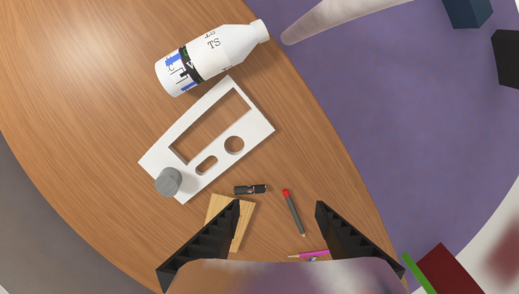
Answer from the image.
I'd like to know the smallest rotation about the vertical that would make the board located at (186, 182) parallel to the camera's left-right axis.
39 degrees

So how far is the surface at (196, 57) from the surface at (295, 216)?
30.1 cm

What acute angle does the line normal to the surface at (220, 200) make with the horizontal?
90 degrees

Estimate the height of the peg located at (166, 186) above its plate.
2.9 cm

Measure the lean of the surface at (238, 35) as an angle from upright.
62 degrees

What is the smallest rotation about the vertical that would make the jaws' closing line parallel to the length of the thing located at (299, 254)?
1 degree

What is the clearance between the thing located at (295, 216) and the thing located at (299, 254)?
4.8 cm

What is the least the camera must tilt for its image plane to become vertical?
69 degrees

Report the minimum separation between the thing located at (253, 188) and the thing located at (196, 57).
16.4 cm

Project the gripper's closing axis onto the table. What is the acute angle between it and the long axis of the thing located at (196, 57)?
26 degrees

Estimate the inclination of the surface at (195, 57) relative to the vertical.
87 degrees

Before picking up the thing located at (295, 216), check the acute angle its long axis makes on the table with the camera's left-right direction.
68 degrees

